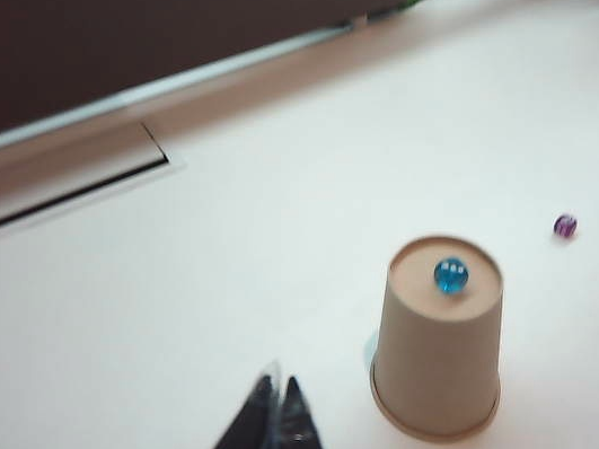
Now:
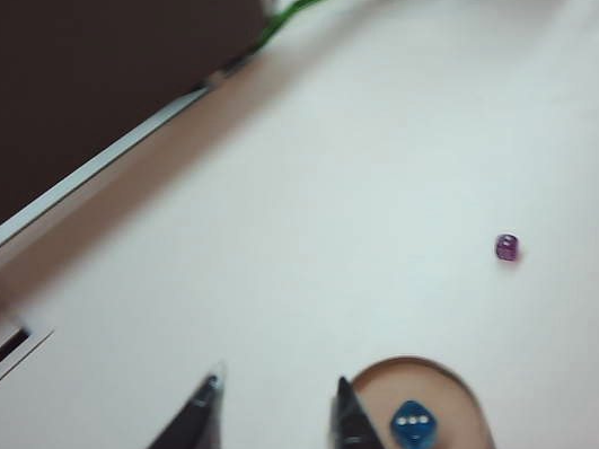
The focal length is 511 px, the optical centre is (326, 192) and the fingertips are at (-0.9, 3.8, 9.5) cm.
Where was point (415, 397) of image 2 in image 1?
[458, 263]
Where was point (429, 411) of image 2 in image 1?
[466, 268]
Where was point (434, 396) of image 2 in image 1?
[472, 267]
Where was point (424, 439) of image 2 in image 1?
[456, 284]
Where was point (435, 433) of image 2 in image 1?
[465, 285]
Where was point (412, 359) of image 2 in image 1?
[463, 241]
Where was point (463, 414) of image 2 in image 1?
[487, 283]
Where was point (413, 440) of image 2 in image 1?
[448, 281]
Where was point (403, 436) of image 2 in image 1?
[442, 276]
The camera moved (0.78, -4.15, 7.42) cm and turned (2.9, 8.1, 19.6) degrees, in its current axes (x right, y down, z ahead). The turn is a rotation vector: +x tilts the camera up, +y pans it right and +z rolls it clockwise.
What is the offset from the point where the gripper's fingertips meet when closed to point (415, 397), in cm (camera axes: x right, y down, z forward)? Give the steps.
Match in image 1: (458, 263)
Lens distortion: small
With the camera's turn undone = (458, 263) rotated by (-2.9, -8.1, -19.6) degrees = (405, 251)
Parallax in y = 251 - 397 = -146 px
Pixels from centre = 251 - 192 = 59 px
Depth = (focal length * move down - pixels from centre * move ahead) / parallax = (511 * (-4.15) - 59 * 7.42) / (-146) = (-2120.65 - 437.78) / (-146) = -2558.43 / (-146) = 17.5 cm
Right of the camera = (x - centre x) * depth / focal length = (415 - 326) * 17.5 / 511 = 3.0 cm
Down from the camera = (y - centre y) * depth / focal length = (397 - 192) * 17.5 / 511 = 7.0 cm
Offset = (right, down, depth) - fingertips = (3.0, 7.0, 17.5) - (-0.9, 3.8, 9.5) = (3.9, 3.2, 8.0) cm
If I closed now, would that point be between the fingertips? no
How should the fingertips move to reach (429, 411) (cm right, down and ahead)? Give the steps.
Match in image 1: (466, 268)
Lens distortion: small
With the camera's turn undone = (466, 268) rotated by (-2.9, -8.1, -19.6) degrees = (414, 253)
Parallax in y = 253 - 411 = -158 px
Pixels from centre = 253 - 192 = 61 px
Depth = (focal length * move down - pixels from centre * move ahead) / parallax = (511 * (-4.15) - 61 * 7.42) / (-158) = (-2120.65 - 452.62) / (-158) = -2573.27 / (-158) = 16.3 cm
Right of the camera = (x - centre x) * depth / focal length = (429 - 326) * 16.3 / 511 = 3.3 cm
Down from the camera = (y - centre y) * depth / focal length = (411 - 192) * 16.3 / 511 = 7.0 cm
Offset = (right, down, depth) - fingertips = (3.3, 7.0, 16.3) - (-0.9, 3.8, 9.5) = (4.2, 3.2, 6.8) cm
If I closed now, would that point be between the fingertips? no
